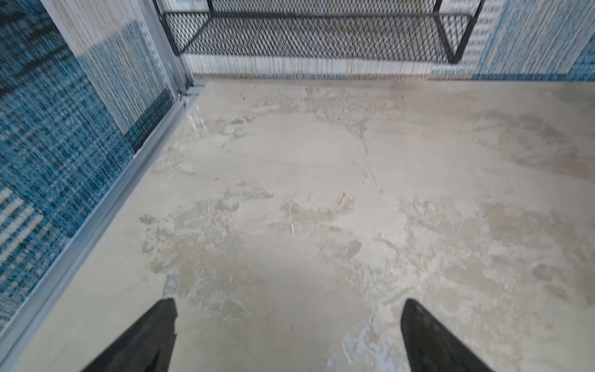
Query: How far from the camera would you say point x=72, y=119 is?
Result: about 11 in
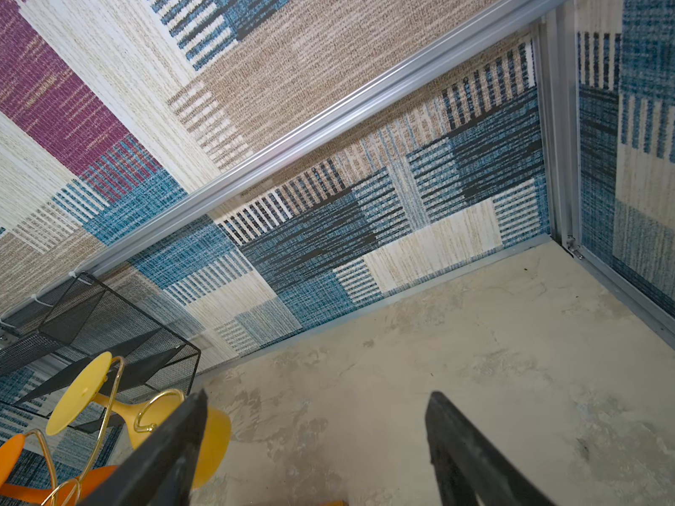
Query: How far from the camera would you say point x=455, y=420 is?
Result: about 3 in
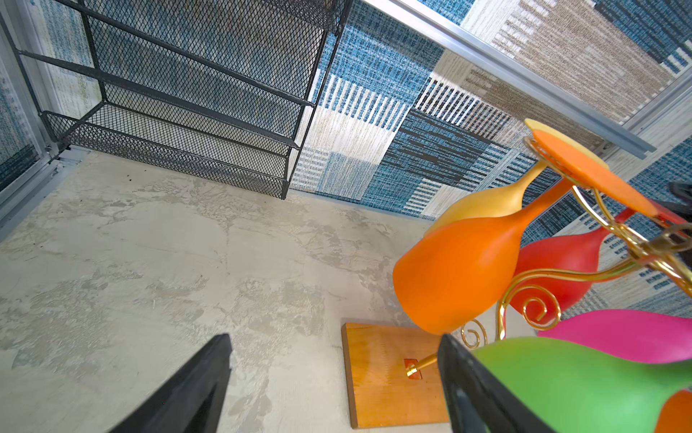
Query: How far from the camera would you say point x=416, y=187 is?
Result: about 27 in
